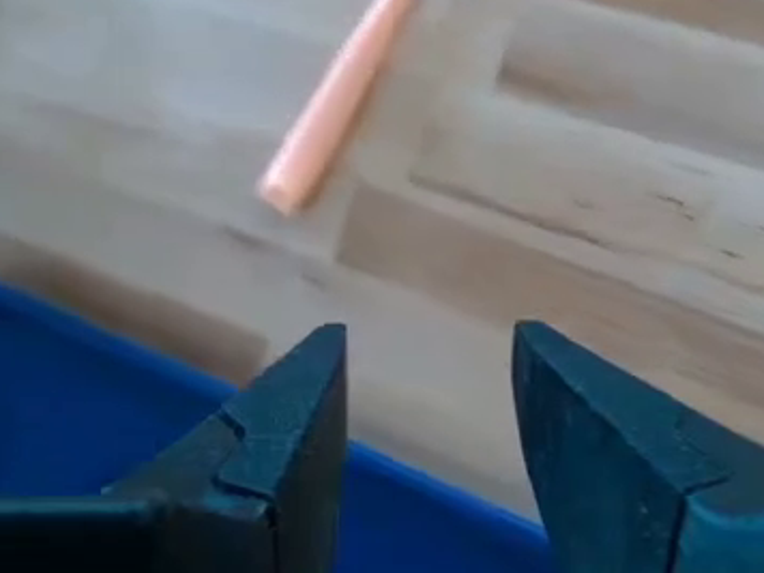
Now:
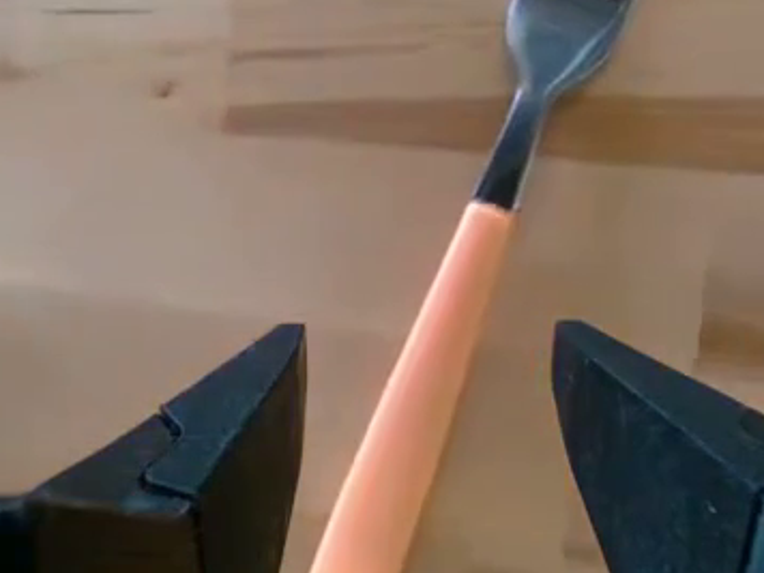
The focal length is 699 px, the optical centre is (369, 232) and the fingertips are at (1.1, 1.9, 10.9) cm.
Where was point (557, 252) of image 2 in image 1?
[434, 15]
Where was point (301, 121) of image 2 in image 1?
out of view
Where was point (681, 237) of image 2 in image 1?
[499, 18]
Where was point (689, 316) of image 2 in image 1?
[496, 62]
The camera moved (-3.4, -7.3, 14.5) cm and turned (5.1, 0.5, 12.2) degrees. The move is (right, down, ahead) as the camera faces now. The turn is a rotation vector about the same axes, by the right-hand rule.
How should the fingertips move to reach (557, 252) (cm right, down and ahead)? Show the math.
In image 1: (434, 15)
Lens distortion: small
Without the rotation = (434, 15) rotated by (-5.1, -0.5, -12.2) degrees = (387, 73)
Disparity in y = 73 - 252 = -179 px
Pixels from centre = 73 - 232 = -159 px
Depth = (focal length * move down - pixels from centre * move ahead) / disparity = (699 * (-7.3) - (-159) * 14.5) / (-179) = (-5102.7 - (-2305.5)) / (-179) = -2797.2 / (-179) = 15.6 cm
Right of the camera = (x - centre x) * depth / focal length = (557 - 369) * 15.6 / 699 = 4.2 cm
Down from the camera = (y - centre y) * depth / focal length = (252 - 232) * 15.6 / 699 = 0.4 cm
From the fingertips = (right, down, depth) - fingertips = (4.2, 0.4, 15.6) - (1.1, 1.9, 10.9) = (3.1, -1.5, 4.7) cm
Would closing now pinch that exact spot? no
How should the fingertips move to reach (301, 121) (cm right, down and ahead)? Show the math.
In image 1: out of view, so can't triangulate
Depth by eye ≈ 16.8 cm
Right of the camera = (x - centre x) * depth / focal length = (301 - 369) * 16.8 / 699 = -1.6 cm
Down from the camera = (y - centre y) * depth / focal length = (121 - 232) * 16.8 / 699 = -2.7 cm
From the fingertips = (right, down, depth) - fingertips = (-1.6, -2.7, 16.8) - (1.1, 1.9, 10.9) = (-2.7, -4.6, 5.9) cm
Would closing now pinch that exact spot? no
